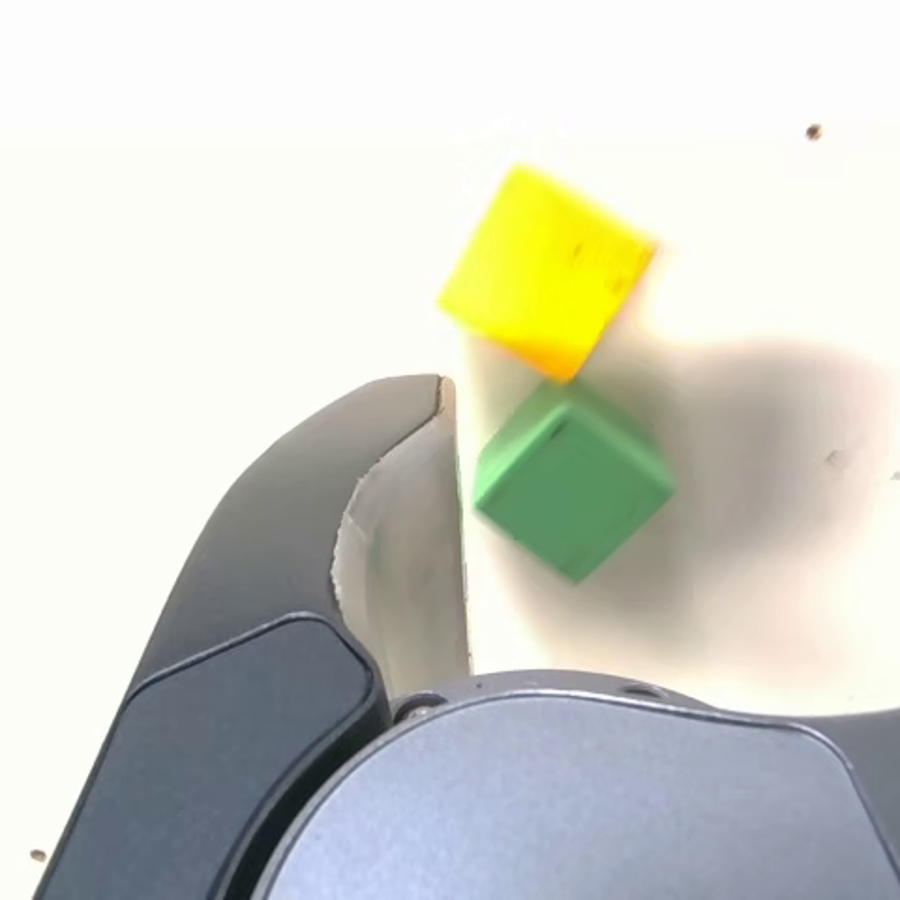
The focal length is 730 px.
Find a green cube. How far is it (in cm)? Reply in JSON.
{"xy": [572, 477], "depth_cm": 19.9}
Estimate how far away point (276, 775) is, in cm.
6.1
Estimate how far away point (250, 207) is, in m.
0.218
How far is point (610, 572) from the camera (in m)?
0.253
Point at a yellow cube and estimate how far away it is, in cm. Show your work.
Position in the image: (552, 267)
Edge pixels: (501, 343), (588, 203)
Span in the image = √((588 − 501)² + (343 − 203)²) = 165 px
True span ≈ 3.9 cm
Depth = focal length × true span / span in the image = 730 × 3.9 / 165 = 17.3 cm
